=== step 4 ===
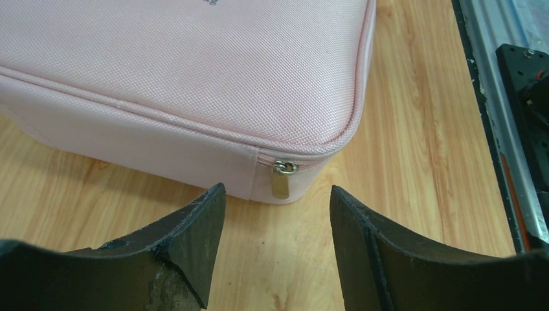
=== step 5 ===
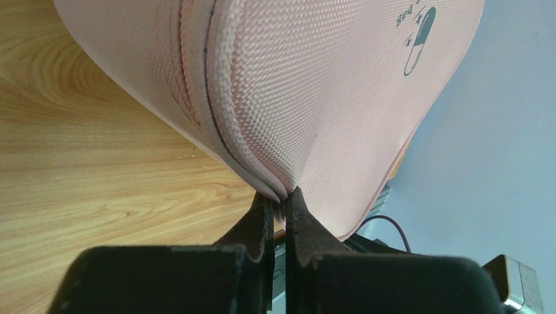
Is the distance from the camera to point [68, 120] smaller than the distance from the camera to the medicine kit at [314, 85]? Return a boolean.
false
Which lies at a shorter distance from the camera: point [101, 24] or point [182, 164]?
Out of point [101, 24] and point [182, 164], closest to the camera is point [101, 24].
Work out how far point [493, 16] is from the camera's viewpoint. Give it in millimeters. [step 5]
The picture puts point [493, 16] at a depth of 595 millimeters.
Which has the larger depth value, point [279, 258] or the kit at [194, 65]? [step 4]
For point [279, 258] versus the kit at [194, 65], the deeper object is point [279, 258].
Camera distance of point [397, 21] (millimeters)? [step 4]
In camera coordinates, point [397, 21] has a depth of 358 millimeters.
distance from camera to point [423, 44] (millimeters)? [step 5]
Point [423, 44] is at a depth of 174 millimeters.
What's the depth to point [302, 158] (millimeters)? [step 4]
The estimated depth of point [302, 158] from the camera is 146 millimeters.
